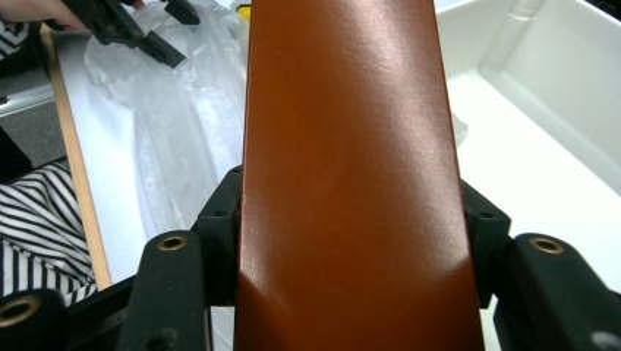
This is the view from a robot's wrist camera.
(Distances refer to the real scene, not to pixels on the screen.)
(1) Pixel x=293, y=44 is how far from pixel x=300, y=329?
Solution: It comes to 7.2 centimetres.
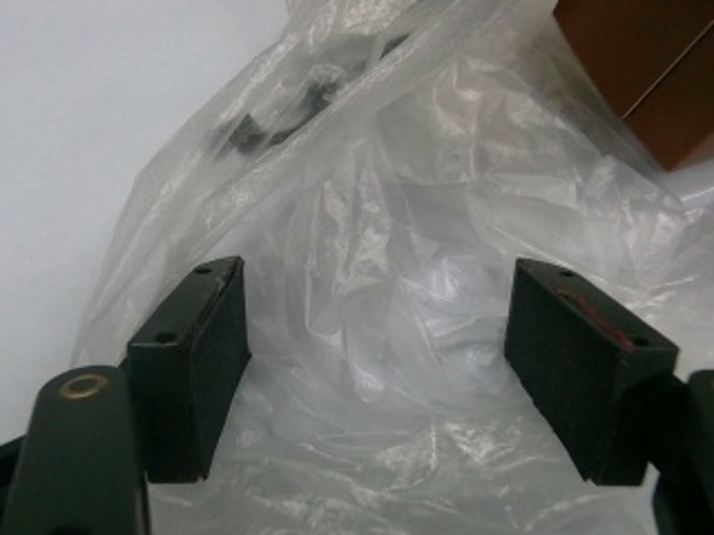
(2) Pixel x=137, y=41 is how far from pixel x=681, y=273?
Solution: It comes to 15.0 centimetres.
